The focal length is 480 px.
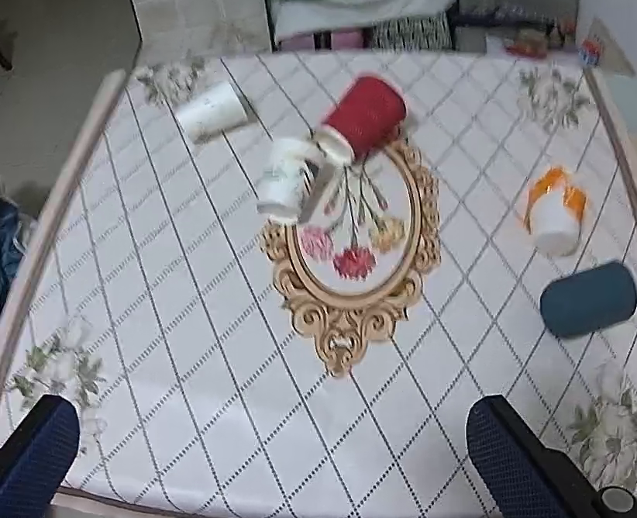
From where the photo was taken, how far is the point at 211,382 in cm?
52.7

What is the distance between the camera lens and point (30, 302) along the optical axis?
23.12 inches

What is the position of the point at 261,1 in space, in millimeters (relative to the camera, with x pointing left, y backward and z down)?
(163, -1316, -805)

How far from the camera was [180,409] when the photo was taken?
51.0 centimetres

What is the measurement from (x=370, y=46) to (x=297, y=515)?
128.4cm

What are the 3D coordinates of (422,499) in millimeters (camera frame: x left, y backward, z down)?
(-116, -452, 256)

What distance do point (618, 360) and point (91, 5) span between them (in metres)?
3.06

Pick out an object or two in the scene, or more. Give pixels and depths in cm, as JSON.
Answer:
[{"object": "dark teal cup", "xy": [590, 297], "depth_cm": 48.8}, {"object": "red cup", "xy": [362, 116], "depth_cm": 61.9}, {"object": "quilted white table", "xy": [188, 353], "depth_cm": 54.5}, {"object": "white printed cup", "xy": [286, 181], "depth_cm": 59.2}]

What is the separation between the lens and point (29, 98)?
1.95 metres

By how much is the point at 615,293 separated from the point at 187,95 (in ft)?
2.40

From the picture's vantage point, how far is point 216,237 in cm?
62.5

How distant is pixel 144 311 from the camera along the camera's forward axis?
0.57 metres

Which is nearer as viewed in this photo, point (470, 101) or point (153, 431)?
point (153, 431)

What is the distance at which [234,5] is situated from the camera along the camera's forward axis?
1315 mm

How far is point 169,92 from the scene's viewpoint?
78.3 cm

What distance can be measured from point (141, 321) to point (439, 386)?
373 mm

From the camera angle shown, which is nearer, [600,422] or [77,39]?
[600,422]

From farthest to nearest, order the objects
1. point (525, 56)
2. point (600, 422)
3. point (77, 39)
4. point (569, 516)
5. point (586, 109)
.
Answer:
1. point (77, 39)
2. point (525, 56)
3. point (586, 109)
4. point (600, 422)
5. point (569, 516)
